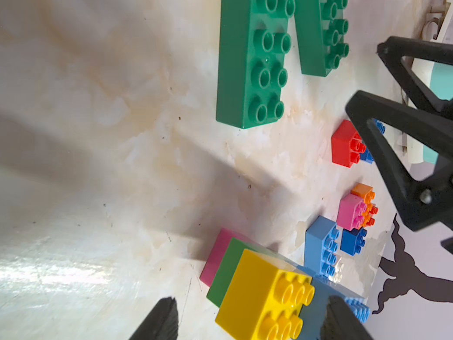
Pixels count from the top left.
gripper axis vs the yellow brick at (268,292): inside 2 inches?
Yes.
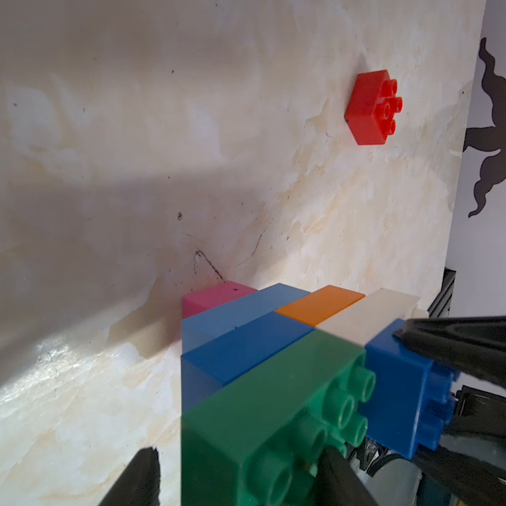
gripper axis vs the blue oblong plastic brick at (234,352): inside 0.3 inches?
No.
